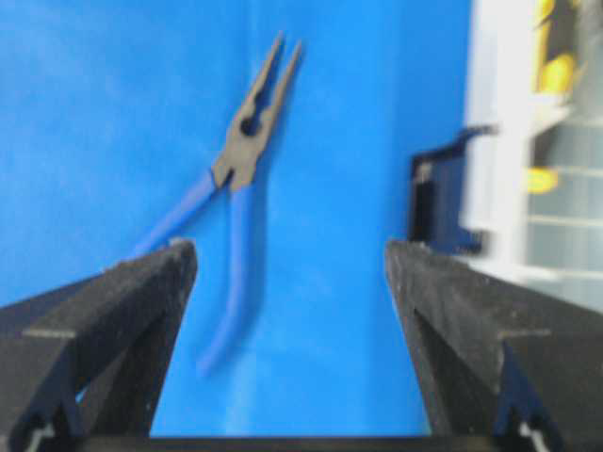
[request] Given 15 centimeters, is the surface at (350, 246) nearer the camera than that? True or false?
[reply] false
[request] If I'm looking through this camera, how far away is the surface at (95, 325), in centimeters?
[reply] approximately 10.0 centimeters
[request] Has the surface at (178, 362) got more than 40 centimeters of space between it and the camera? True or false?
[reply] false
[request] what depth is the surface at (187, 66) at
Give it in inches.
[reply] approximately 11.3 inches
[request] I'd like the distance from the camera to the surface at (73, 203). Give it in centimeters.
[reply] approximately 28.4 centimeters
